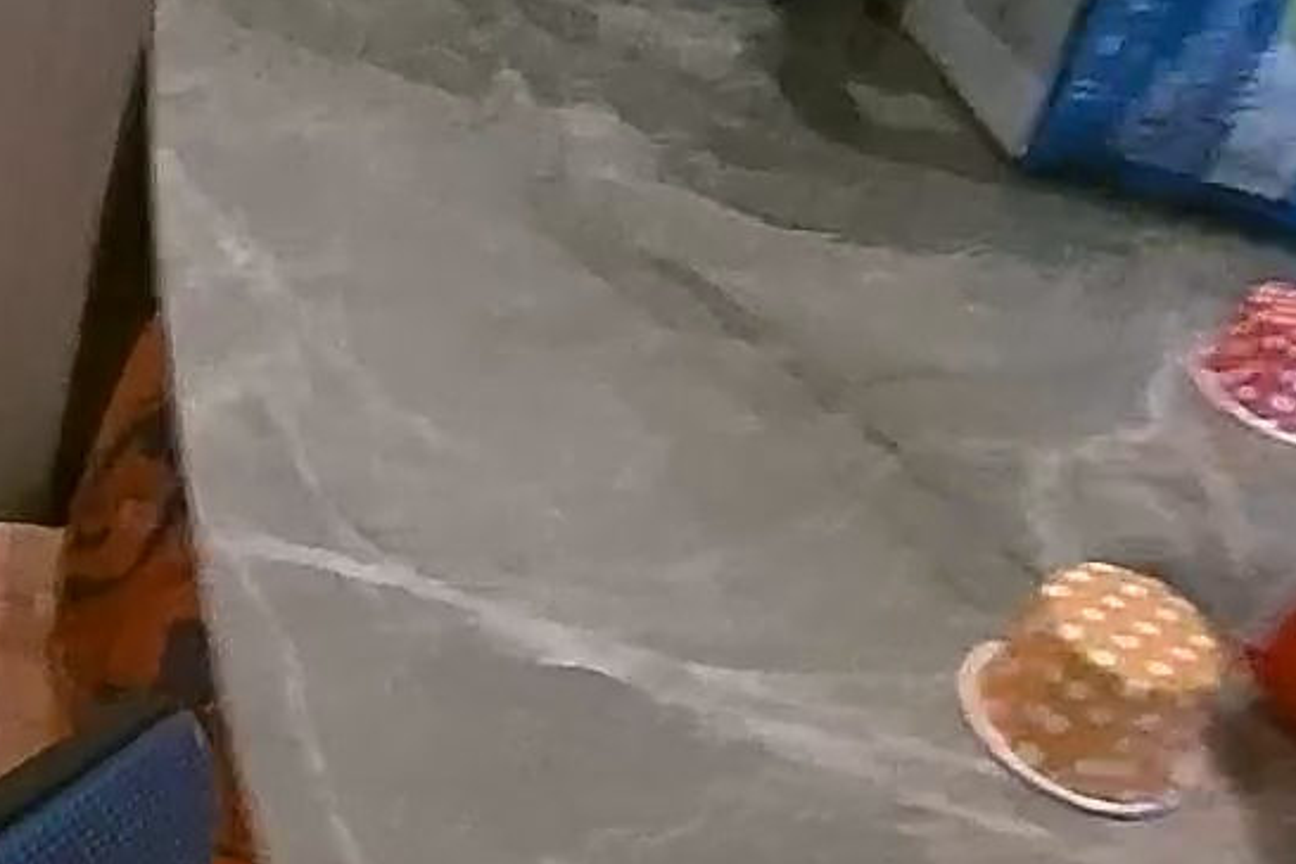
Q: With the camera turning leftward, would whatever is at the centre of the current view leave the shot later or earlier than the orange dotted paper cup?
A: Later.
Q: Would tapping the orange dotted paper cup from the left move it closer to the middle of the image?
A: No.
